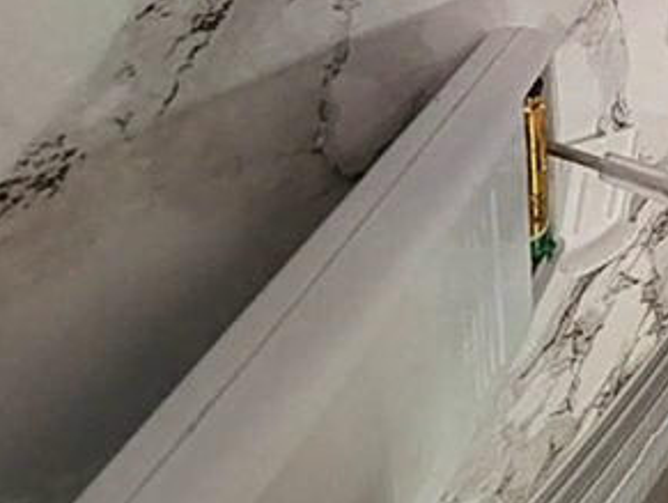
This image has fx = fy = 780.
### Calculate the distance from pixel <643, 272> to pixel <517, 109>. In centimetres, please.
17.9 centimetres.

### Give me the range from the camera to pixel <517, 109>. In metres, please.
0.117 metres.

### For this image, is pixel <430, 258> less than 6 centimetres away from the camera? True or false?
False.

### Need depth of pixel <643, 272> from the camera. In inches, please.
10.7 inches.

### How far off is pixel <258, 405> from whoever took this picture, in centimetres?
7.9 centimetres.

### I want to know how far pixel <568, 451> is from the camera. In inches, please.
10.6 inches.

